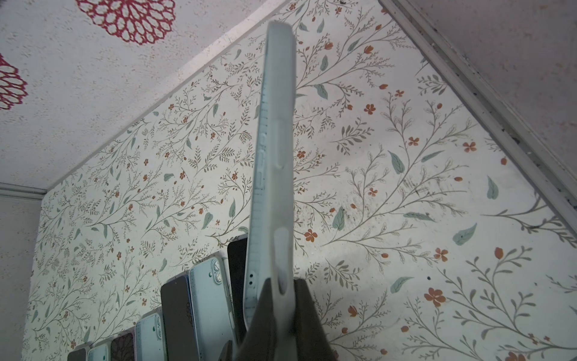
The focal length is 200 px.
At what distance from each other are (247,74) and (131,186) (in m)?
0.39

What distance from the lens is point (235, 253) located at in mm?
343

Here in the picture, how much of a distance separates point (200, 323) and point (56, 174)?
2.478 feet

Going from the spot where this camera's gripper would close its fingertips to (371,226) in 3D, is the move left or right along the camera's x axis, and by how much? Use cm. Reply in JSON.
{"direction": "right", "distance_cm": 12.0}

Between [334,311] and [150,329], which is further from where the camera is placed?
[150,329]

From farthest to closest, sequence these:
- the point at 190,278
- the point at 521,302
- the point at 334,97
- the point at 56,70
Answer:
the point at 56,70
the point at 190,278
the point at 334,97
the point at 521,302

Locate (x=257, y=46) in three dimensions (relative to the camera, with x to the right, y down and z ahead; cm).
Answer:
(-6.7, -27.1, 45.5)

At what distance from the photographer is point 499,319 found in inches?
8.40

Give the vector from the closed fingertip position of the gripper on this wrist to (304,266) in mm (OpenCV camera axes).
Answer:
(27, 77, 209)

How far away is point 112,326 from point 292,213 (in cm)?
58.4

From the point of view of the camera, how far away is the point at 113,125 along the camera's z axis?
605 mm

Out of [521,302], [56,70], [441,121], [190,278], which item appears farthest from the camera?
[56,70]

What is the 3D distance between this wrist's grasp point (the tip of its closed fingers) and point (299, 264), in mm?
227

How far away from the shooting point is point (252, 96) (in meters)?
0.42

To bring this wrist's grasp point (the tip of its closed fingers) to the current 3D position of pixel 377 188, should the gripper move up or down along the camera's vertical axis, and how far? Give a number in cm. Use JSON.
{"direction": "up", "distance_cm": 3.3}

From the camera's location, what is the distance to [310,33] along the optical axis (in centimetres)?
40.5

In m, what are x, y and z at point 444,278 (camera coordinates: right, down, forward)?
(0.187, 0.114, 0.238)

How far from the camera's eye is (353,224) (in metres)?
0.29

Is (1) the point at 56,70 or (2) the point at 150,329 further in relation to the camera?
(1) the point at 56,70

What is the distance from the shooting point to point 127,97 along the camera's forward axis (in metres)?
0.56

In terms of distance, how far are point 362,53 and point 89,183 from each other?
78.5 cm

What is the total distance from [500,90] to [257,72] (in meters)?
0.41

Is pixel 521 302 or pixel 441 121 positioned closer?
pixel 521 302

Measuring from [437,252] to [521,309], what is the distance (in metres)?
0.08

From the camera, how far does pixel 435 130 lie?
0.28m

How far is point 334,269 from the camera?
0.29 meters

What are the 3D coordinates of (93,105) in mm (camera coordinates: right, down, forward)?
(-523, -177, 544)
